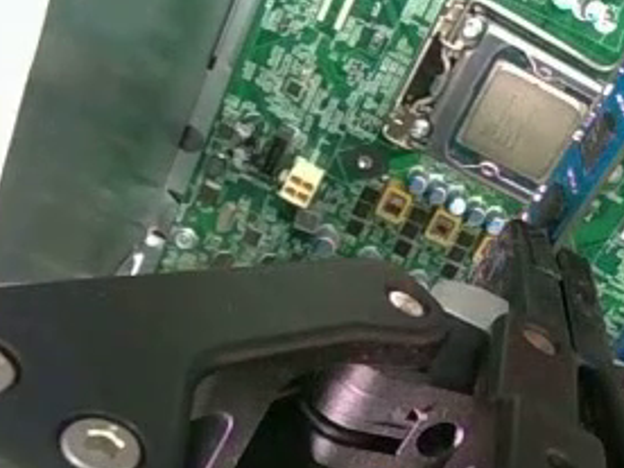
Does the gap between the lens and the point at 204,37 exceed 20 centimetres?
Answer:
Yes.
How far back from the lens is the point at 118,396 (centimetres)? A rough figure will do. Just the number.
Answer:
8
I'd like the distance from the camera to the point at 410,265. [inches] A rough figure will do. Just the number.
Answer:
12
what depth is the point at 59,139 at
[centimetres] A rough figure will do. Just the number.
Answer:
19
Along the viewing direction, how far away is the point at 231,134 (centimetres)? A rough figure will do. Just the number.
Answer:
31
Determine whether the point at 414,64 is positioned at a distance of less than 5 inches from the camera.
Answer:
No.
